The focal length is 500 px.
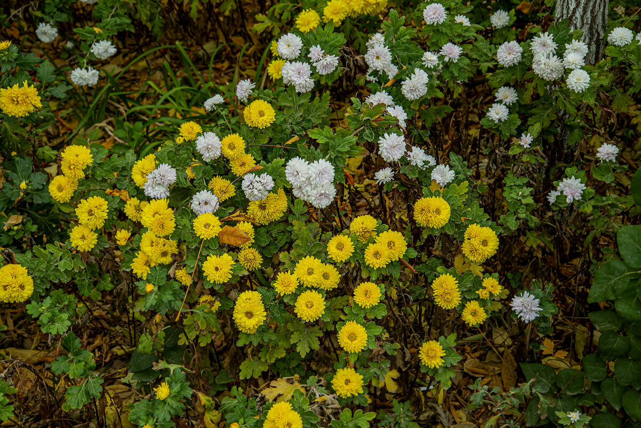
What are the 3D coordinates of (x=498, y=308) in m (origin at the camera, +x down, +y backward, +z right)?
(0.39, -2.07, 0.73)

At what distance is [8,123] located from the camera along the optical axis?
2443 mm

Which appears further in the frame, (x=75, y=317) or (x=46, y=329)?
(x=75, y=317)

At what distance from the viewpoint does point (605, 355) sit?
202cm

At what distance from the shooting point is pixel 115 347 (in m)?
2.65

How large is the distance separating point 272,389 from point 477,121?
2391mm

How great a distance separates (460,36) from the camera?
2.42 metres

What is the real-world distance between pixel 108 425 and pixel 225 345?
0.62 m

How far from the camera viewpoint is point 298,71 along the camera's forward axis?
2.12 m

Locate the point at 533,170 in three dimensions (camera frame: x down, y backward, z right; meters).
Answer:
(-0.21, -2.40, 1.02)

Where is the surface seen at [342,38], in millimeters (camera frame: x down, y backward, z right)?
(-751, -2154, 93)

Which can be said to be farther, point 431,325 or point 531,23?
point 531,23

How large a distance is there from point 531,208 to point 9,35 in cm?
408

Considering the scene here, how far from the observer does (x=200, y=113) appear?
335 cm

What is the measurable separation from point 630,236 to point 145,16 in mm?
3124

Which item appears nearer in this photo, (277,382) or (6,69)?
(277,382)

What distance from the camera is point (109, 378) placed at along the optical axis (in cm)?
252

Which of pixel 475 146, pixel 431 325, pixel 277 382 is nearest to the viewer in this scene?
pixel 277 382

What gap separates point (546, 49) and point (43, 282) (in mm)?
2334

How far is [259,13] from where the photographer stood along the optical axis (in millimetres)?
3840

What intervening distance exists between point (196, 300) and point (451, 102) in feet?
5.16

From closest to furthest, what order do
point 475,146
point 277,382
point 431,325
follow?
point 277,382
point 431,325
point 475,146

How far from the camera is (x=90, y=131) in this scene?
137 inches
